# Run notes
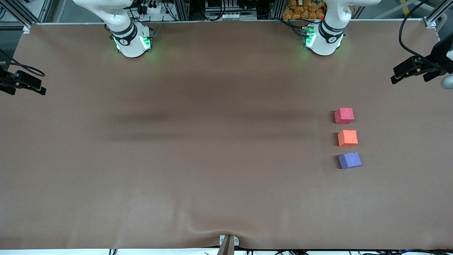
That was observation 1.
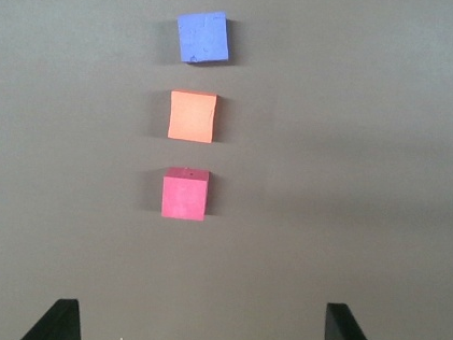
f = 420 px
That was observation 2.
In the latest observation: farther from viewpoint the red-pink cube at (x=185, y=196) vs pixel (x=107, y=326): pixel (x=107, y=326)
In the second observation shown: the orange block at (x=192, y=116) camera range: 560 millimeters
